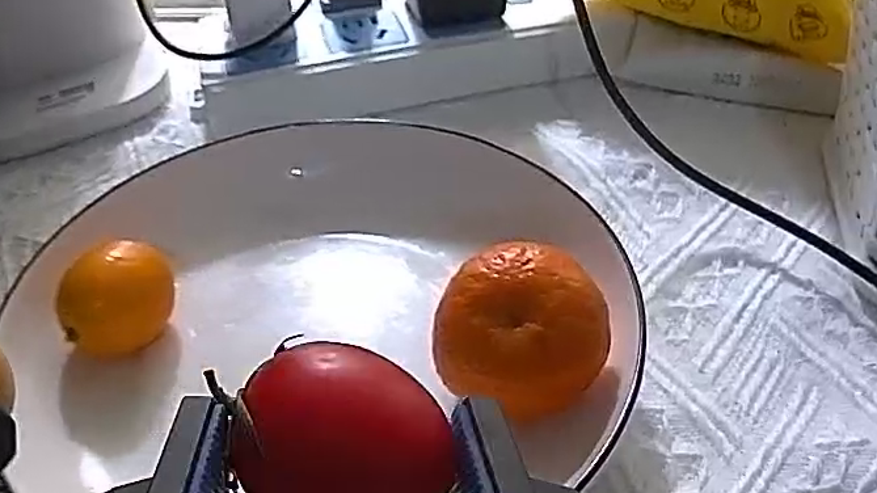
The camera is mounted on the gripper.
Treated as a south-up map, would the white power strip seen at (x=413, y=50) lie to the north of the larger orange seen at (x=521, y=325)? No.
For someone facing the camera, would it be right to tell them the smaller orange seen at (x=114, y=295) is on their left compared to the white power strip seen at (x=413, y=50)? No.
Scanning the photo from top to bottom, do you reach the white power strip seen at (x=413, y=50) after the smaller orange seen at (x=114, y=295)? No.
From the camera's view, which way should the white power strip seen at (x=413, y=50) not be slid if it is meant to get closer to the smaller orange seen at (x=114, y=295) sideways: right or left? Right.
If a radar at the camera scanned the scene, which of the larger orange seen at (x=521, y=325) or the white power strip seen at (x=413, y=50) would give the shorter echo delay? The larger orange.
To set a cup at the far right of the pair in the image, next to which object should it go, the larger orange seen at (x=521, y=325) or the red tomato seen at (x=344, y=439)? The larger orange.
